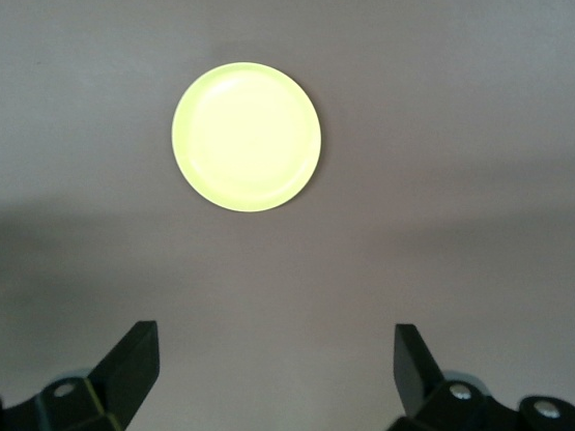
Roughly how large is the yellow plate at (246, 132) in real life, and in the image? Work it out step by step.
Real size ≈ 18.7 cm
Edge pixels: (172, 137), (320, 137)
Apparent size = 320 - 172 = 148 px
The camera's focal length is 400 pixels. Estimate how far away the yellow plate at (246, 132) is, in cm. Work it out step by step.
Distance = focal length × real size / apparent size = 400 × 18.7 / 148 = 50.5 cm
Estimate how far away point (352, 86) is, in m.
0.499
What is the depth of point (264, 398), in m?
0.597
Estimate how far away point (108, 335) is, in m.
0.586
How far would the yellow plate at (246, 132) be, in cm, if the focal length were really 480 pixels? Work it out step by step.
Distance = focal length × real size / apparent size = 480 × 18.7 / 148 = 60.6 cm
